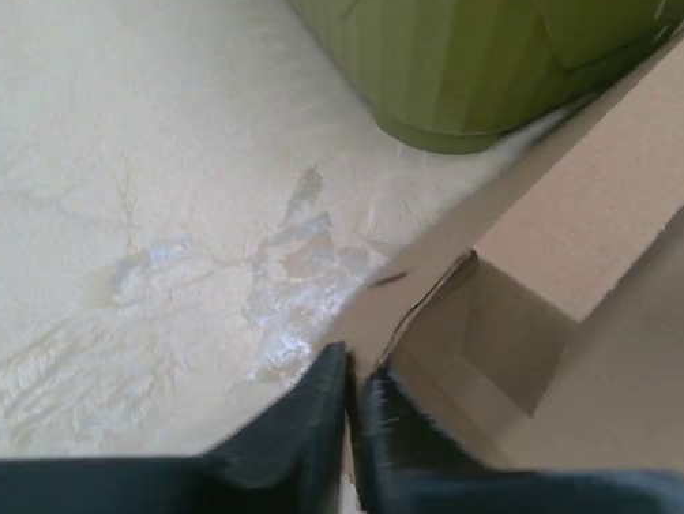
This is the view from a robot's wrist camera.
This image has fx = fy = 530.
In image coordinates, the cardboard at [620, 323] lies on the following side of the gripper: right.
from the camera's view, the cardboard at [620, 323] is, relative to the olive-green plastic bin at [466, 37], on the right.
The way the olive-green plastic bin at [466, 37] must go, vertically in the frame, to land at the cardboard at [620, 323] is down.
